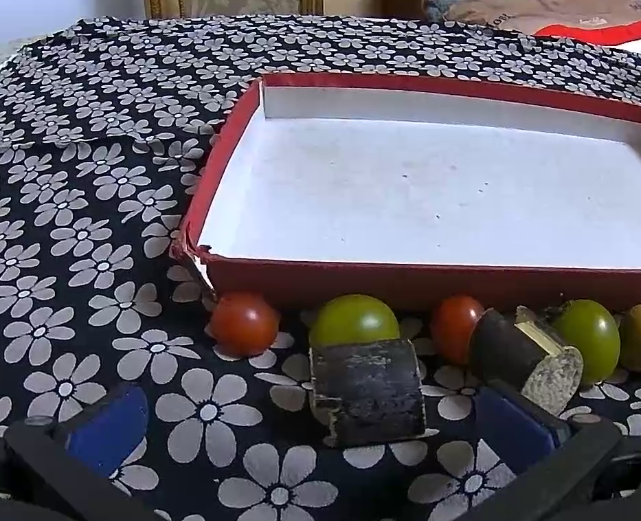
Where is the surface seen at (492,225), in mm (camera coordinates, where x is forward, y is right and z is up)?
(273, 95, 19)

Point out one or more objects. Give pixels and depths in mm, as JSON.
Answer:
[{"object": "red tomato", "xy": [243, 324], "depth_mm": 202}, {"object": "green tomato", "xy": [352, 319], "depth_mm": 189}, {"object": "red box", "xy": [490, 282], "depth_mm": 203}]

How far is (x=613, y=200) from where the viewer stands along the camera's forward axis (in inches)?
11.60

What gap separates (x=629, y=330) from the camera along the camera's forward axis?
195 millimetres

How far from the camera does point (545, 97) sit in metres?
0.34

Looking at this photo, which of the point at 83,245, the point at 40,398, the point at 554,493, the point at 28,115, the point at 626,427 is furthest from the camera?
the point at 28,115

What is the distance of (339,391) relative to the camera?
15.3cm

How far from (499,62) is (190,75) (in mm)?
323

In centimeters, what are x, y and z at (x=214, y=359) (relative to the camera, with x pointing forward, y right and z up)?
(19.6, -4.1, -3.9)

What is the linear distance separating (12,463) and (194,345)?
132 millimetres

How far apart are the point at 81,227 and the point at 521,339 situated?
0.24 meters

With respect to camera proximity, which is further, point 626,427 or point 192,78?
point 192,78

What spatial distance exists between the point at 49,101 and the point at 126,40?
173 millimetres

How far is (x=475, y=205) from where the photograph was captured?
28.8 cm

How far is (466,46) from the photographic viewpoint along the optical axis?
0.54 m

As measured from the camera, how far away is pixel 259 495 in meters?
0.15

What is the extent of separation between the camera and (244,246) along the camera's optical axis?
259mm

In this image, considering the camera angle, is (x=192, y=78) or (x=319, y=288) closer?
(x=319, y=288)
